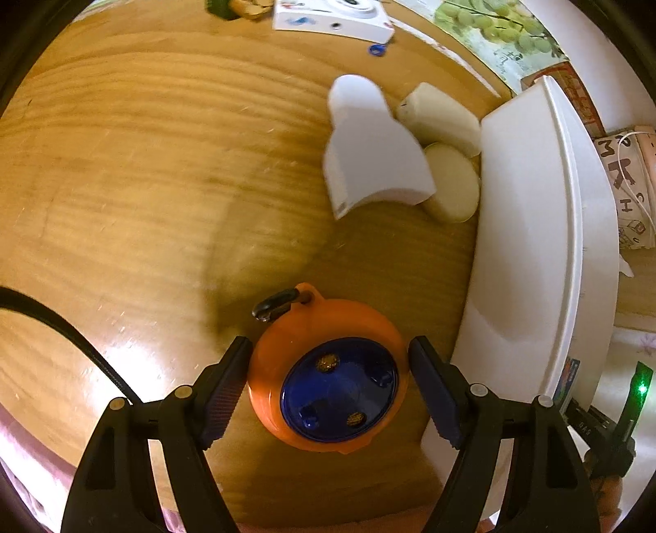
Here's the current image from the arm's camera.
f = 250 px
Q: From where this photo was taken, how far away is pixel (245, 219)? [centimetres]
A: Somewhere near 11.6 cm.
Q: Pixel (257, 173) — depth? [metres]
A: Its depth is about 0.116 m.
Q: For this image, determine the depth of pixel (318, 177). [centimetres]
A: It's 12.6 cm away.
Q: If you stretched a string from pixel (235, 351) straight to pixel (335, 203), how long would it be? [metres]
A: The distance is about 0.081 m.
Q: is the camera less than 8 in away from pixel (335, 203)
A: Yes.
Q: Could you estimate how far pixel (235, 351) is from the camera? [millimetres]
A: 97 mm, roughly.
